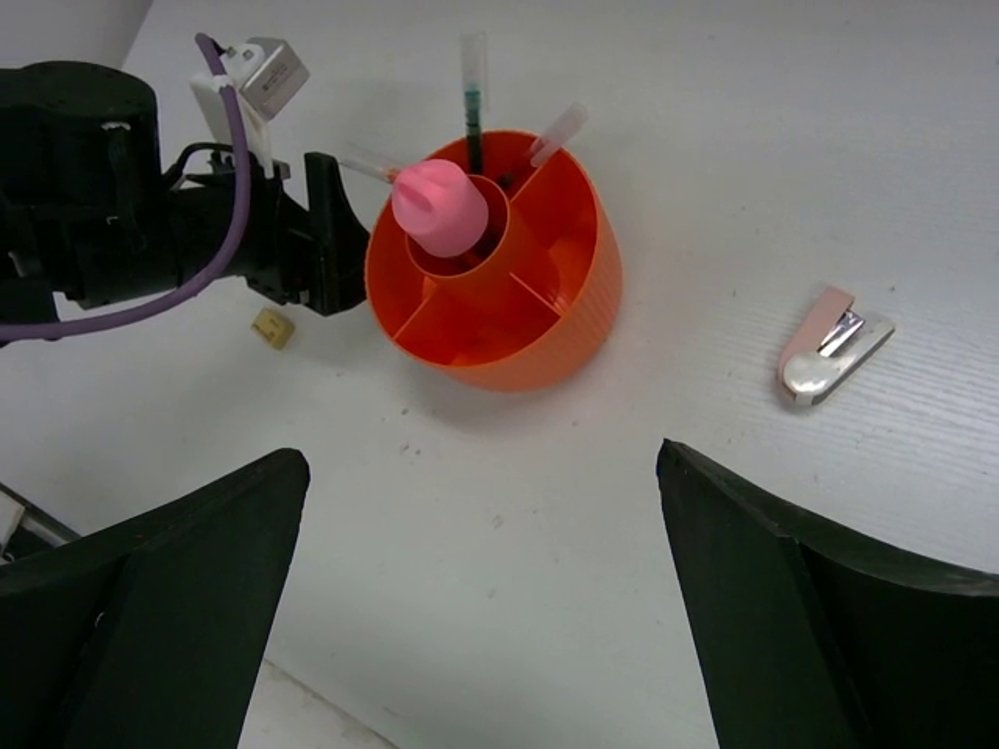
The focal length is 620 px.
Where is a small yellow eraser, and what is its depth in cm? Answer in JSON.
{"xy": [275, 325], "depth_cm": 50.7}
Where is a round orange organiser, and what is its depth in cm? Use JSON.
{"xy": [517, 297], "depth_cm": 35.9}
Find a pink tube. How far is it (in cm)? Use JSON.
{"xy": [437, 206], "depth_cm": 29.3}
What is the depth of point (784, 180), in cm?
39.2
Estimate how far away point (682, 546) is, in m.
0.13
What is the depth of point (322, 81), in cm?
57.1
